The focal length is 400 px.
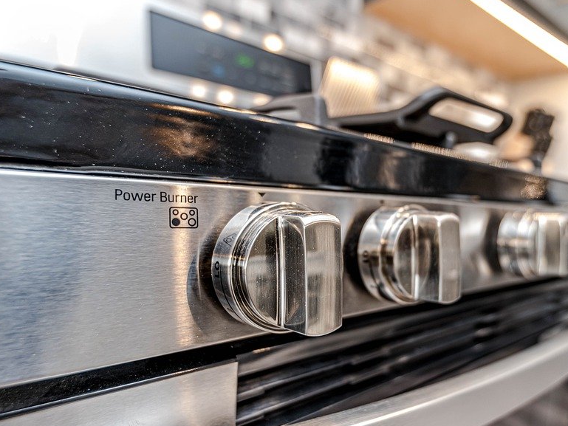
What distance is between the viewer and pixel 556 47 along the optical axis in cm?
120

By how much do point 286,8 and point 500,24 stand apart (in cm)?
63

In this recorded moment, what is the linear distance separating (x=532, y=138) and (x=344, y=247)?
2.12 ft

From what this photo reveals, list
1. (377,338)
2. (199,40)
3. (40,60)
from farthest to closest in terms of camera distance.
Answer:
(199,40)
(40,60)
(377,338)

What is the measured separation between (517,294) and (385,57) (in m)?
0.84

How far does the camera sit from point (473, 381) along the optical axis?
11.5 inches

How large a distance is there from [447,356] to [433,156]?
0.59ft

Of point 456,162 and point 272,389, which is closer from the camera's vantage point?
point 272,389

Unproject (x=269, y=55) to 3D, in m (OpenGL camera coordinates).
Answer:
(-0.02, 0.32, -0.83)

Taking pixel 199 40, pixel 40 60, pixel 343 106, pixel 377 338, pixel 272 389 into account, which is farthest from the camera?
pixel 343 106

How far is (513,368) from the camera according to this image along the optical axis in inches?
12.7

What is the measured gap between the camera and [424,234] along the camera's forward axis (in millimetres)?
249

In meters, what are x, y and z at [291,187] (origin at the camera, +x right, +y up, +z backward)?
(0.01, 0.01, -0.23)

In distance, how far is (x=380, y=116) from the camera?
464 mm

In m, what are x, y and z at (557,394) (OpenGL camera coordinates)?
(0.36, -0.24, -0.49)

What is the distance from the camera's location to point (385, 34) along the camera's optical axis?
1.08m

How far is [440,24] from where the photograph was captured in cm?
109

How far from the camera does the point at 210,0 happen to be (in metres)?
0.79

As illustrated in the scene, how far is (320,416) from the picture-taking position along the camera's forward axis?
0.80 feet

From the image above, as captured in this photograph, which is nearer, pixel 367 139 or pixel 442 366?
pixel 367 139

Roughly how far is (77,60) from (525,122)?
756 mm

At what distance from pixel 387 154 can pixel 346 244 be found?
0.07 metres

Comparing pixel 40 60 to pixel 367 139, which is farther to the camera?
pixel 40 60
